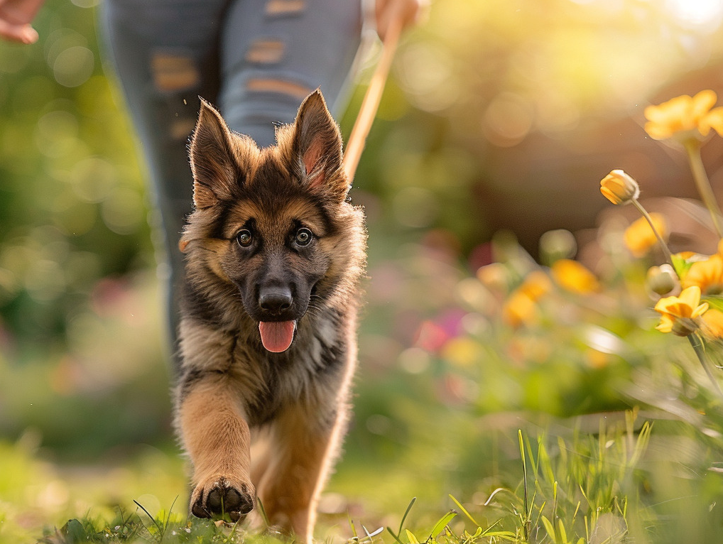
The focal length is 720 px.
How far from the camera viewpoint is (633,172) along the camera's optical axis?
802 cm

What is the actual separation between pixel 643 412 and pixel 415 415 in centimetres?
230

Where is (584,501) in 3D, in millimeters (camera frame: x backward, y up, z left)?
(-2359, -751, -730)

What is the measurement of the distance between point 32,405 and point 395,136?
5486 mm

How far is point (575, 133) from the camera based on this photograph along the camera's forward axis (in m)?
9.40

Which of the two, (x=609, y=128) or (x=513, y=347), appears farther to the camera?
(x=609, y=128)

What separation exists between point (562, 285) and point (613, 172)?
1.60 metres

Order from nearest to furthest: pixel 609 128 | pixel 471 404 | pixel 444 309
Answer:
pixel 471 404
pixel 444 309
pixel 609 128

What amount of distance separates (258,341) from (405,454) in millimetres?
2762

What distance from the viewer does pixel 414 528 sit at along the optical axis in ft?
8.77

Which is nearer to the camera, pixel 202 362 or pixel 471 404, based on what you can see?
pixel 202 362

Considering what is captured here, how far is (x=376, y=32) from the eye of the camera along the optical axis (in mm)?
3084

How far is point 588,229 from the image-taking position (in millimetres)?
9051

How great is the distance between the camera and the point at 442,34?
1067cm

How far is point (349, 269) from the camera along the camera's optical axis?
254 centimetres

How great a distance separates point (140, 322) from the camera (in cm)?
766

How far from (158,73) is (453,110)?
8.21m

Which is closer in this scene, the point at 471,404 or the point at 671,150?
the point at 471,404

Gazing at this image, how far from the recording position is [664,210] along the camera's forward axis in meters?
6.56

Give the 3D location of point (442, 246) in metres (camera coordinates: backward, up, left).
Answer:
(-7.57, 0.26, -0.85)

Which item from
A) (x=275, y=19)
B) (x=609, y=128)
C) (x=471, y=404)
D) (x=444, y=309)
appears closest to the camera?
(x=275, y=19)

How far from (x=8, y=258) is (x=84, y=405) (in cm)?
444

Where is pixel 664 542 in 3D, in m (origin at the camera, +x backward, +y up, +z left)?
(-1.63, -0.61, -0.69)
